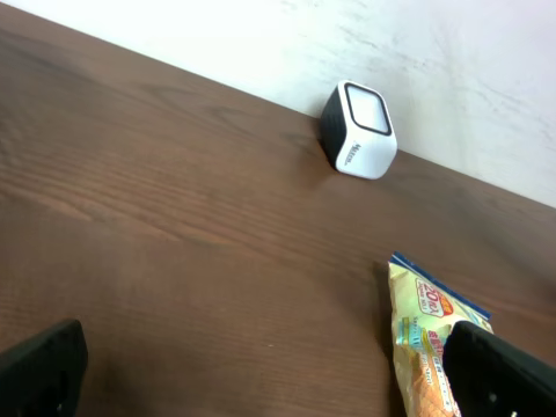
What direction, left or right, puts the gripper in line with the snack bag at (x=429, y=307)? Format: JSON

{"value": "right"}

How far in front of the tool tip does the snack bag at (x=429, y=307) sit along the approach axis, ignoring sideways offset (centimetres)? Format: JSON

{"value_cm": 18.1}

